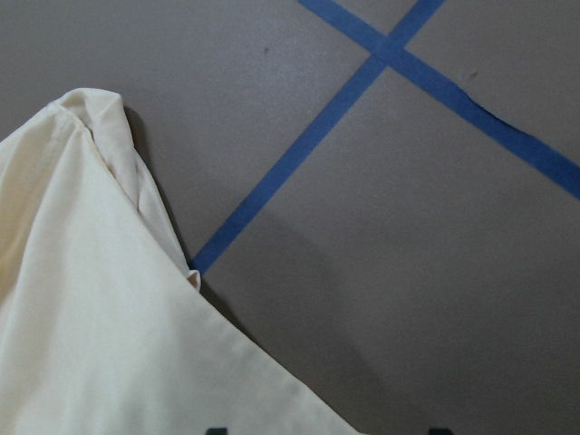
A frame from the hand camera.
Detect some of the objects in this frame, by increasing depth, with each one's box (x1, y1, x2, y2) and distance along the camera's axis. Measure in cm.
1. blue tape: [190, 56, 385, 274]; 19.2 cm
2. cream cloth: [0, 89, 357, 435]; 20.0 cm

